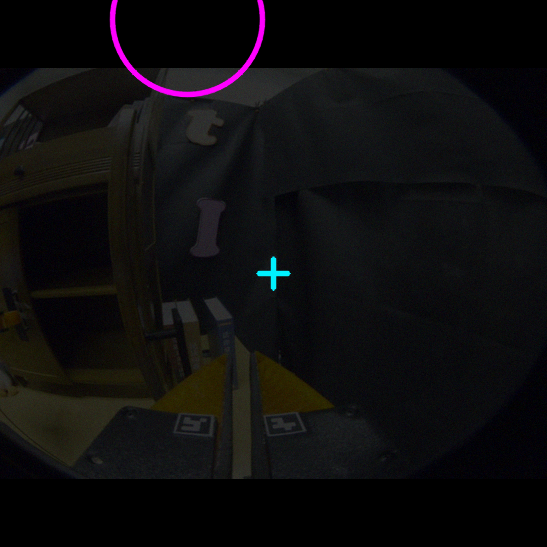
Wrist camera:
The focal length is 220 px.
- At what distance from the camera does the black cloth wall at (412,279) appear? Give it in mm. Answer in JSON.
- {"estimate_mm": 492}
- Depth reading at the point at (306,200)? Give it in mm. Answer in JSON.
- {"estimate_mm": 766}
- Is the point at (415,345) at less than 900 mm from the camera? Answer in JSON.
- {"estimate": true}
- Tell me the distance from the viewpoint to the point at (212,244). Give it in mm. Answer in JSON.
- {"estimate_mm": 1025}
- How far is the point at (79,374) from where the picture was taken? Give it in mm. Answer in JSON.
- {"estimate_mm": 369}
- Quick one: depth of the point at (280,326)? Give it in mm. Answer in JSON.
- {"estimate_mm": 1195}
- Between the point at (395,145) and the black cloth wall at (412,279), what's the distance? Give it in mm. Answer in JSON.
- {"estimate_mm": 401}
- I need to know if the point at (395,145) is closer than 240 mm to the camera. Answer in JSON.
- {"estimate": false}
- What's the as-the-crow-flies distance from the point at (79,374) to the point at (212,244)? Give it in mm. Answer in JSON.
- {"estimate_mm": 870}
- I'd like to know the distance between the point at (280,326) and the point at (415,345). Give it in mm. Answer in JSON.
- {"estimate_mm": 803}
